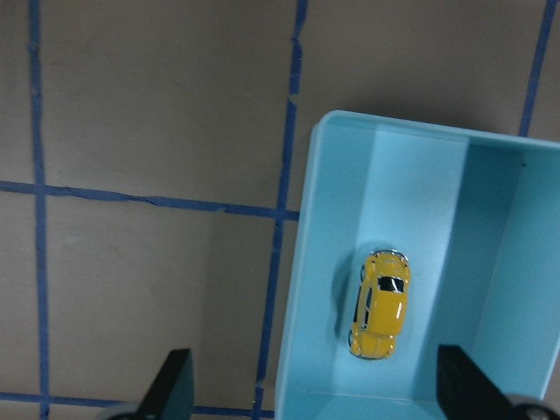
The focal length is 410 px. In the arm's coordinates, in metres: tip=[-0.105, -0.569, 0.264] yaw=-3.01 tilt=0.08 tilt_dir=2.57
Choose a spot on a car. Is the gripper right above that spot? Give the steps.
Car: at (380, 312)
Where the gripper would land: (278, 224)
Gap right in the picture ≈ 0.096 m
Gap up in the picture ≈ -0.083 m
Picture right, in the arm's axes = (cos(yaw), sin(yaw)) = (cos(-3.01), sin(-3.01)) = (-0.991, -0.131)
Picture up, in the arm's axes = (-sin(yaw), cos(yaw)) = (0.131, -0.991)
Move = gap right * picture right + gap up * picture up = 0.096 * (-0.991, -0.131) + (-0.083) * (0.131, -0.991) = (-0.106, 0.070) m
Goal = tip + move = (-0.105, -0.569) + (-0.106, 0.070) = (-0.211, -0.499) m
Length of the move = sqrt((-0.106)^2 + 0.070^2) = 0.127 m
Lined up (within 0.02 m)? 0.127 >= 0.02, so no
